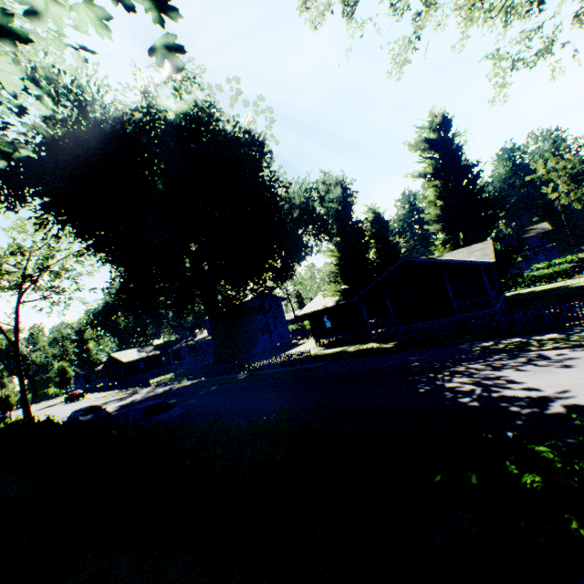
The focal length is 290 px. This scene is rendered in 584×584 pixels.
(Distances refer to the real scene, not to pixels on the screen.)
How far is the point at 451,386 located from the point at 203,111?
92.0 ft

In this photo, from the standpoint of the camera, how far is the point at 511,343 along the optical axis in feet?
48.5

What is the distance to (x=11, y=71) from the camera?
306 centimetres

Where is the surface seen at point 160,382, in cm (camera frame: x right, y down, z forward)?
(-1978, 1362, 4381)

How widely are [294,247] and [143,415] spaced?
25.2m

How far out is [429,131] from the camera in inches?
1496

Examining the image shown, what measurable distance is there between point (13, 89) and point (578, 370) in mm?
15106

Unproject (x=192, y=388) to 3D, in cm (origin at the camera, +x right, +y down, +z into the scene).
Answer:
(-995, 968, 2936)

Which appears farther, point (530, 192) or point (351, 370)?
point (530, 192)

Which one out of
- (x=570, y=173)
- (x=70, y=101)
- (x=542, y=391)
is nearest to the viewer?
(x=542, y=391)

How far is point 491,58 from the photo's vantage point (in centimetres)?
946

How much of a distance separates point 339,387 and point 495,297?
1678cm

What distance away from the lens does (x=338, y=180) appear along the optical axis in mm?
31219

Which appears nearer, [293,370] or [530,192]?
[293,370]

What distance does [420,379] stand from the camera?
1325 cm

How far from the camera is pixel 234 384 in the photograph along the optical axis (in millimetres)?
24969

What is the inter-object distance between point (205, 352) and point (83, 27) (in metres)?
54.2

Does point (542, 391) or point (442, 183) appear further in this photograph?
point (442, 183)

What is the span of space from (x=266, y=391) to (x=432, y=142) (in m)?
36.7

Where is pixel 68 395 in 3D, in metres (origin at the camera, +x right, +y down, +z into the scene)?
(-39.09, 18.14, 51.16)

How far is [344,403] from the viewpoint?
12672 millimetres

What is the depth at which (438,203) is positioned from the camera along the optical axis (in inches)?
1468

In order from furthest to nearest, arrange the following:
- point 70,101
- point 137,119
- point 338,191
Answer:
point 338,191 > point 137,119 > point 70,101
